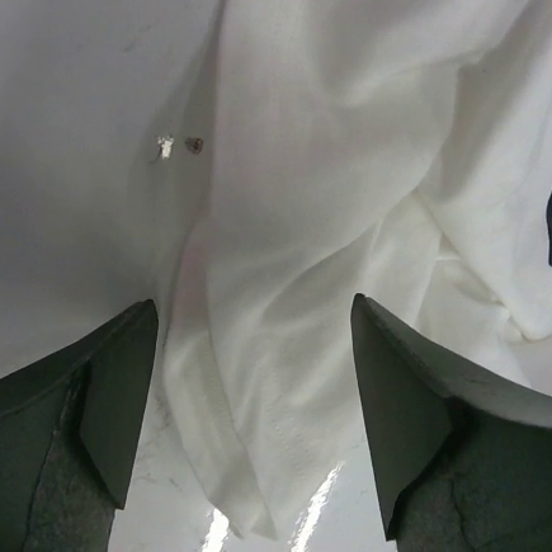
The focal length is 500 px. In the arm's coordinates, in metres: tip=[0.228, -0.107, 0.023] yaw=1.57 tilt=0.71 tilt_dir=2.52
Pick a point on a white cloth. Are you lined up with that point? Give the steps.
White cloth: pixel (410, 88)
Where the gripper would land if it went straight down: (238, 301)
Error right in the picture ≈ 0.059 m
Error up in the picture ≈ 0.063 m
Picture right, in the arm's axes = (cos(yaw), sin(yaw)) = (cos(1.57), sin(1.57)) = (0.001, 1.000)
Picture up, in the arm's axes = (-sin(yaw), cos(yaw)) = (-1.000, 0.001)
Move = error right · picture right + error up · picture up = 0.059 · (0.001, 1.000) + 0.063 · (-1.000, 0.001) = (-0.063, 0.059) m
Goal = tip + move = (0.228, -0.107) + (-0.063, 0.059) = (0.165, -0.048) m
Distance to move = √((-0.063)² + 0.059²) = 0.086 m
Lined up (within 0.02 m)? 0.086 ≥ 0.02, so no
